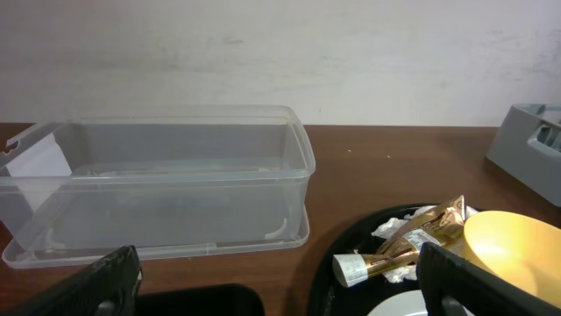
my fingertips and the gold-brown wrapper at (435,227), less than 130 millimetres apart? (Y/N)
N.

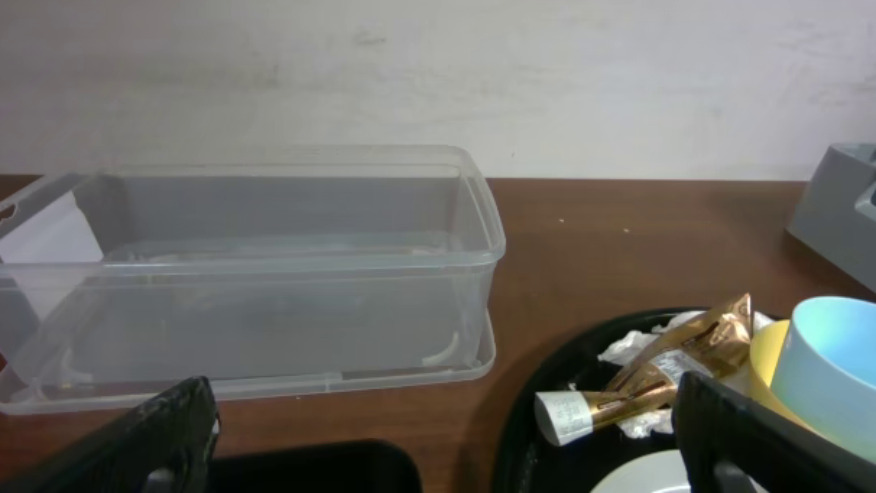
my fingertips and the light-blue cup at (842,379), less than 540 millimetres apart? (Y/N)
Y.

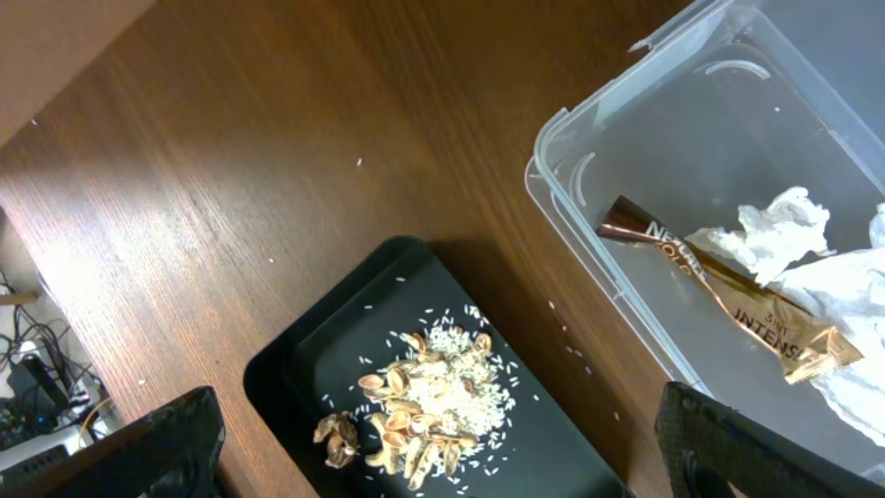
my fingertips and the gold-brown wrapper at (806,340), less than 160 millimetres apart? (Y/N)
N.

